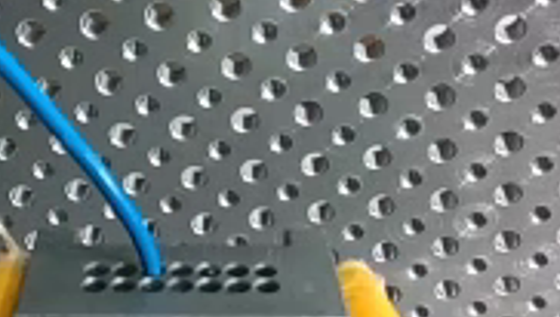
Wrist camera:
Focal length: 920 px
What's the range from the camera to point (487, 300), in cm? Around 34.0 centimetres.
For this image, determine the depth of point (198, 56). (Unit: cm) Around 28.1 centimetres.
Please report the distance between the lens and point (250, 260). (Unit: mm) Around 126 millimetres.
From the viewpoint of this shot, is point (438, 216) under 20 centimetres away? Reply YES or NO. NO.
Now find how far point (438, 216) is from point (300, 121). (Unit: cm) Around 6.0 centimetres.
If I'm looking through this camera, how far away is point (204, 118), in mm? Around 294 millimetres.
